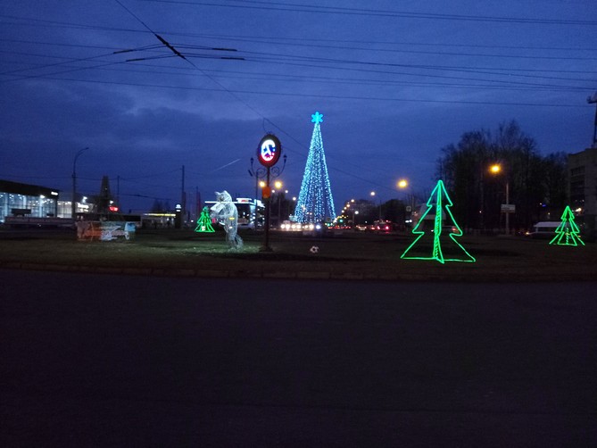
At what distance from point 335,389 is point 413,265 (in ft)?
47.5

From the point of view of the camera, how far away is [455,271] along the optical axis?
57.3 feet

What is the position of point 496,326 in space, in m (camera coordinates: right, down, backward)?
(3.25, 1.68, -9.01)

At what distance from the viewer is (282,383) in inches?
229

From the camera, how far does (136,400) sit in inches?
208

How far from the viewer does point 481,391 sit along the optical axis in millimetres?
5674

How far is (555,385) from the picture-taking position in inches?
231

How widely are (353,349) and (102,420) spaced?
3.53 meters

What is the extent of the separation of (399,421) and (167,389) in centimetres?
235

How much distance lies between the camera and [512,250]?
31287 mm

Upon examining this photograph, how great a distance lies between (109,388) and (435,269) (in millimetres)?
14113

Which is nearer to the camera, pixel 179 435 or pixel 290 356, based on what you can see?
pixel 179 435

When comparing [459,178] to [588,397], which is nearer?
[588,397]

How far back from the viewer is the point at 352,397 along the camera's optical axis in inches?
214

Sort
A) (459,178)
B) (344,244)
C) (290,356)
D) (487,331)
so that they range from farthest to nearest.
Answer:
(459,178)
(344,244)
(487,331)
(290,356)

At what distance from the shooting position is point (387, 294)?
12.6 meters

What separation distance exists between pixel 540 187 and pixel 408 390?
81.3m

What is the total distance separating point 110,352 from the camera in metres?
6.95

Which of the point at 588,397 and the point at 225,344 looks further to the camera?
the point at 225,344

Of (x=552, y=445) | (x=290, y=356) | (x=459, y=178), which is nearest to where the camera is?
(x=552, y=445)

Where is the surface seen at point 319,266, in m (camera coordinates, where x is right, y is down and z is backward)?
(0.71, 1.41, -18.33)

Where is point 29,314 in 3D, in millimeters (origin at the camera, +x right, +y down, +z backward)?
(-4598, 1551, -9418)

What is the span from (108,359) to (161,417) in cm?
209
